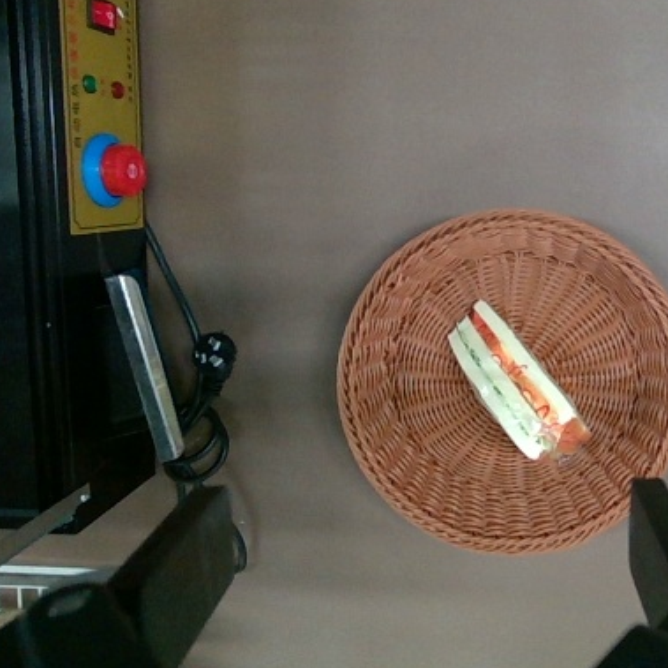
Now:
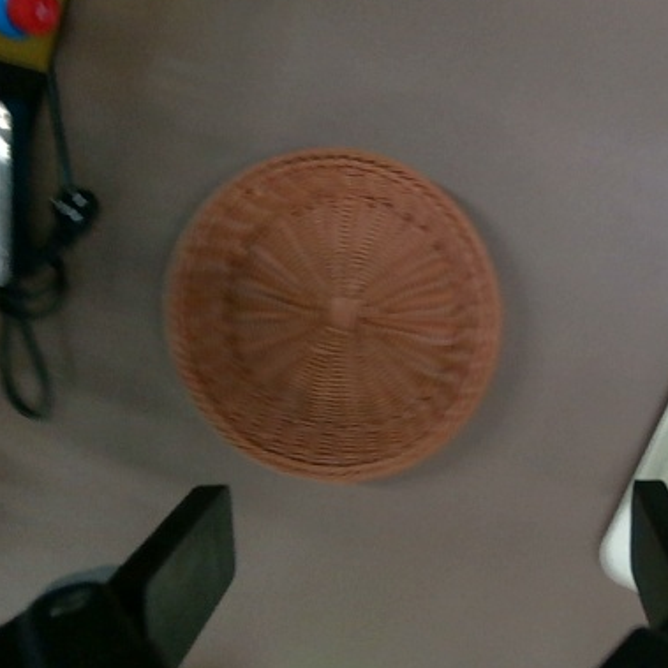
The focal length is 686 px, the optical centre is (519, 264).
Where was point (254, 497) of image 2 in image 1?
[476, 584]
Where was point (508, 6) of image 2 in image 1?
[586, 13]
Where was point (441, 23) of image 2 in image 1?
[523, 52]
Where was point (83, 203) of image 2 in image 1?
[219, 346]
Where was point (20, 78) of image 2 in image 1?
[127, 242]
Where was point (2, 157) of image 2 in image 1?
[145, 330]
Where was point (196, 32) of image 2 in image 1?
[277, 140]
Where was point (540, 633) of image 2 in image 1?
out of view
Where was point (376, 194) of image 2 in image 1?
[514, 247]
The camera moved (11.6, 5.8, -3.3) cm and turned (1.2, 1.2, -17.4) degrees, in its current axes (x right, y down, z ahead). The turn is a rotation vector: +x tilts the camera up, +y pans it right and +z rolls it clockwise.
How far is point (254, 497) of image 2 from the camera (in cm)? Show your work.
In image 1: (476, 584)
Lens distortion: small
Without the rotation = (476, 584) rotated by (-1.2, -1.2, 17.4) degrees = (364, 572)
Parallax in x = 364 − 254 = 110 px
Pixels from centre = 364 − 519 = -155 px
Depth = (focal length × move right − pixels from centre × move ahead) / parallax = (686 × 11.6 − (-155) × (-3.3)) / 110 = (7957.6 − 511.5) / 110 = 7446.1 / 110 = 67.7 cm
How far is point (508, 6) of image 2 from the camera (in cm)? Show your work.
In image 1: (586, 13)
Lens distortion: small
Without the rotation = (586, 13) rotated by (-1.2, -1.2, 17.4) degrees = (640, 59)
Parallax in x = 640 − 508 = 132 px
Pixels from centre = 640 − 519 = 121 px
Depth = (focal length × move right − pixels from centre × move ahead) / parallax = (686 × 11.6 − 121 × (-3.3)) / 132 = (7957.6 − (-399.3)) / 132 = 8356.9 / 132 = 63.3 cm
